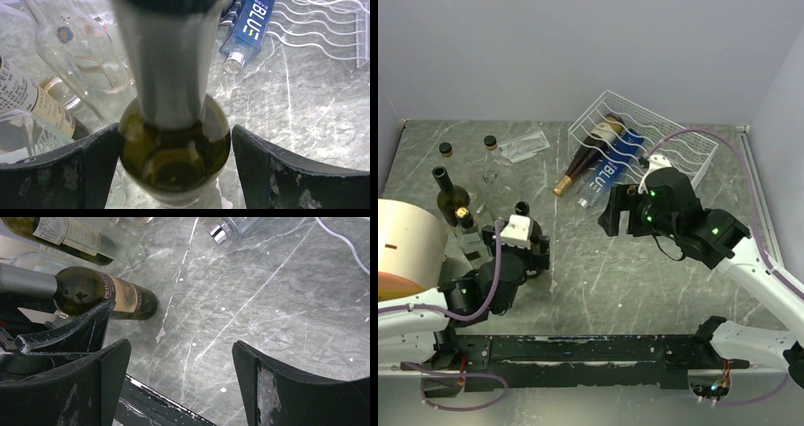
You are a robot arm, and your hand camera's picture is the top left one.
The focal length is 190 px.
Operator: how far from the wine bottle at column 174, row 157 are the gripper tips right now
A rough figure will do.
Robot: approximately 42mm
